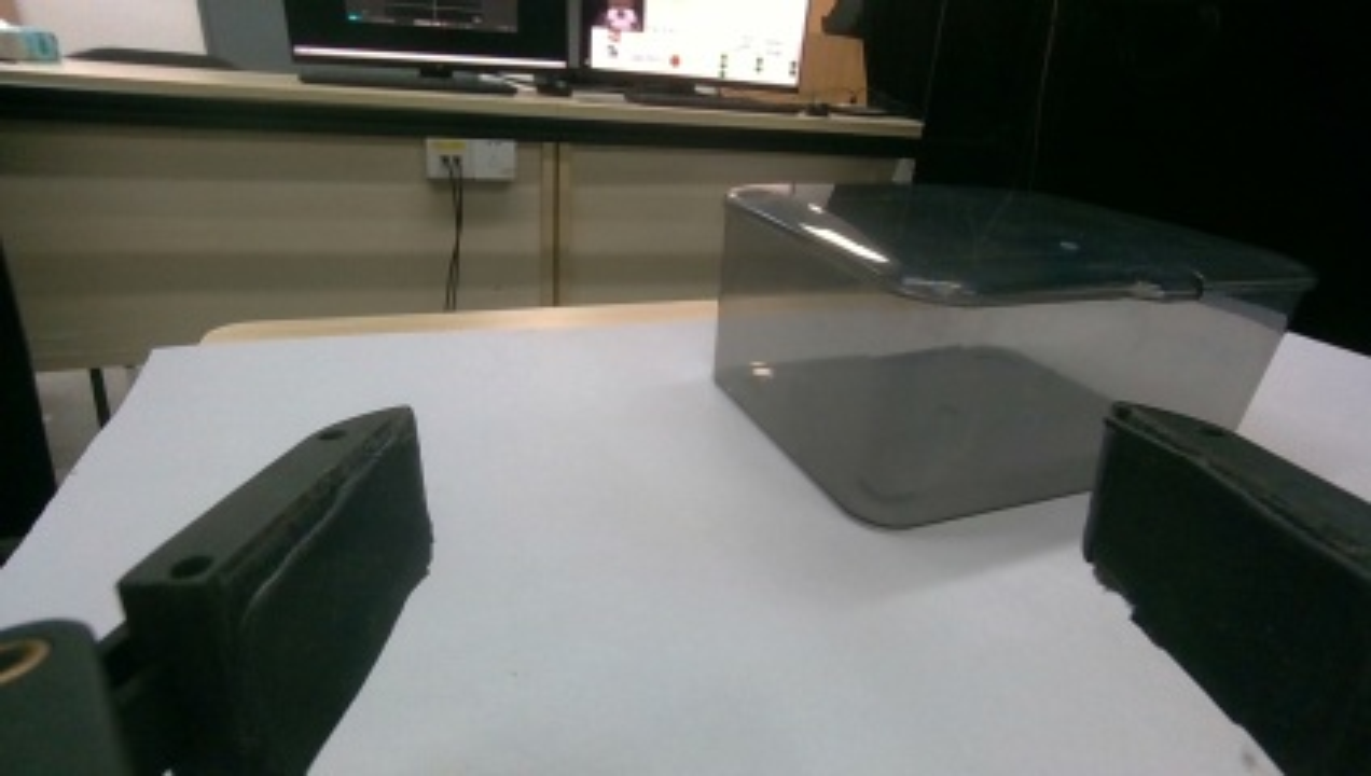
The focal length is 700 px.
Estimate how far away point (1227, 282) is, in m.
0.280
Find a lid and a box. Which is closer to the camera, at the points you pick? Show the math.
Lid: pixel (958, 247), depth: about 26.9 cm
Box: pixel (949, 315), depth: about 23.8 cm
Depths: 23.8 < 26.9
Closer to the camera: box
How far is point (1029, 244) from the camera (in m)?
0.285
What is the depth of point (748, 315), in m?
0.344
